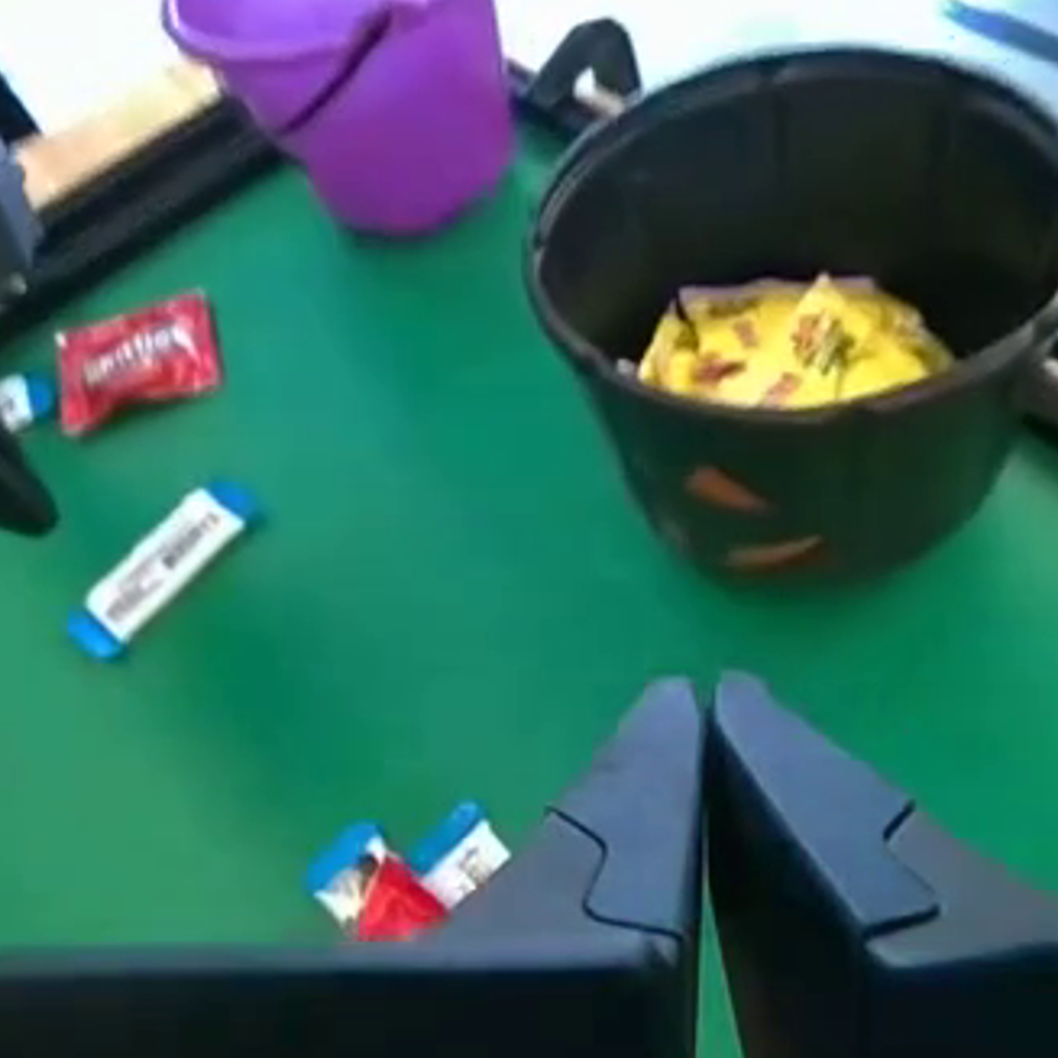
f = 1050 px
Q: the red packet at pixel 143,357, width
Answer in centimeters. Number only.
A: 8.2
